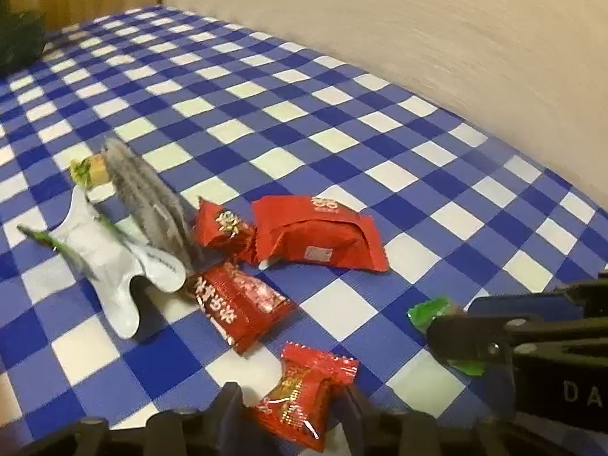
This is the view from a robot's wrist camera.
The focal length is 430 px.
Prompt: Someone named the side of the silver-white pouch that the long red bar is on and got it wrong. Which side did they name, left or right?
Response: left

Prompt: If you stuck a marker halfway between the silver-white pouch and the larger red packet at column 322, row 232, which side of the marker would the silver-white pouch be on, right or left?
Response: left

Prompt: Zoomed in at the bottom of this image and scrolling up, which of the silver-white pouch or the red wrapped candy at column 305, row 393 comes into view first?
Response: the red wrapped candy

